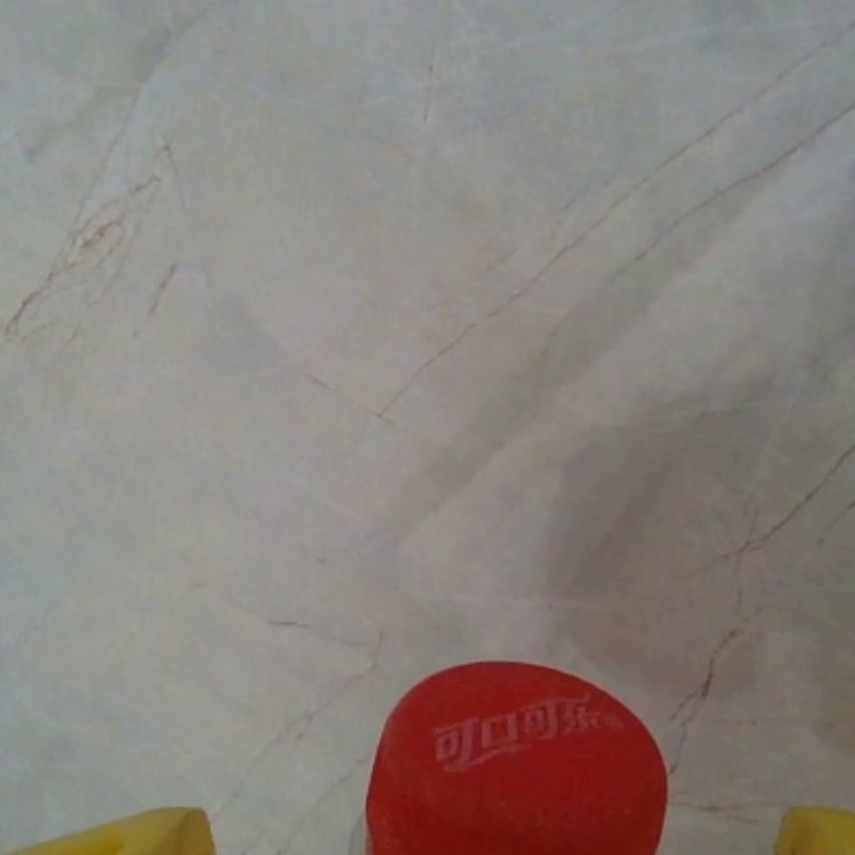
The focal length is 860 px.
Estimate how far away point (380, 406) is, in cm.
12.1
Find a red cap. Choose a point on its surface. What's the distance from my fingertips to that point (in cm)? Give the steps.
Where the fingertips would meet: pixel (494, 854), depth ≈ 9.3 cm
Red cap: pixel (518, 783), depth ≈ 8.0 cm
Ahead = object depth − fingertip depth = 8.0 − 9.3 = -1.3 cm
Right of the fingertips ≈ 0.2 cm
Down from the fingertips ≈ -1.2 cm
Total distance = √(ahead² + right² + down²) = √((-1.3)² + 0.2² + (-1.2)²) = 1.8 cm
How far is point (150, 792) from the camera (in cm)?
17.7
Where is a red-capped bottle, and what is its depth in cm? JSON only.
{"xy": [503, 845], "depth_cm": 7.7}
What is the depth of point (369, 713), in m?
0.140
